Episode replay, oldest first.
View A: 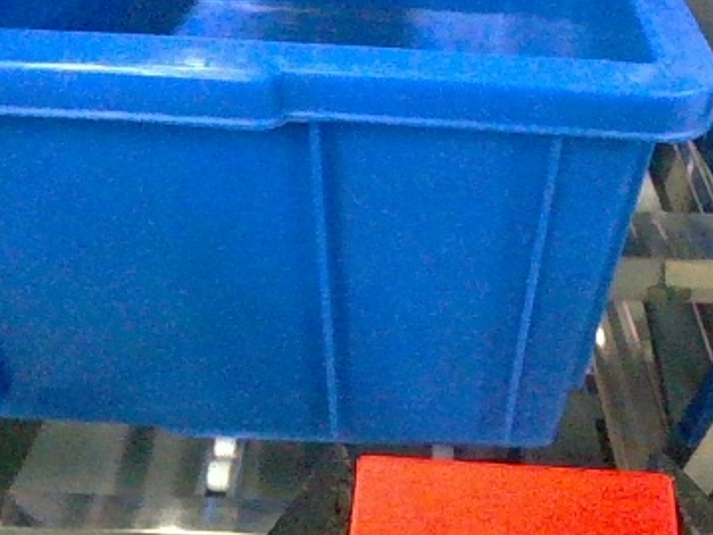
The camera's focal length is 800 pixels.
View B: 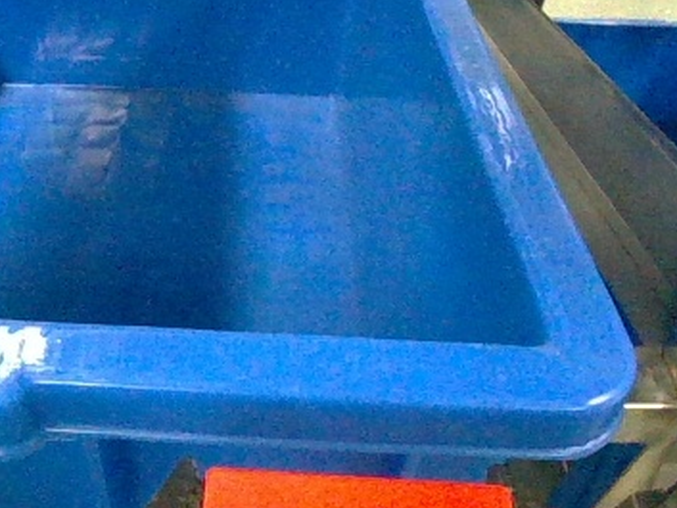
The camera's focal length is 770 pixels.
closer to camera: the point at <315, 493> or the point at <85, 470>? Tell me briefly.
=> The point at <315, 493> sits closer.
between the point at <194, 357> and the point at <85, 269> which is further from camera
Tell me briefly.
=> I'd go with the point at <85, 269>.
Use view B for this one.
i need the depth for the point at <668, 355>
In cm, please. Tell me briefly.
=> Somewhere near 42.4 centimetres.
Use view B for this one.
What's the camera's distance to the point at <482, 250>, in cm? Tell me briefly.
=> It's roughly 21.2 centimetres from the lens.
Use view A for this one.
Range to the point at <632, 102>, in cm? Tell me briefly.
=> The depth is 20.1 centimetres.
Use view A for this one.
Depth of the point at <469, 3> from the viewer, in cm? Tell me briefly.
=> Roughly 66.4 centimetres.
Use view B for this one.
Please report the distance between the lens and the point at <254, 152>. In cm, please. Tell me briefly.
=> It's about 54.6 centimetres away.
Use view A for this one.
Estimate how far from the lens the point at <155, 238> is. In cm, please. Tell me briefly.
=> Close to 25.5 centimetres.
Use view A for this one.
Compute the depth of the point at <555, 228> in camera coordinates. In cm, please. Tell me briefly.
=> Its depth is about 24.1 centimetres.
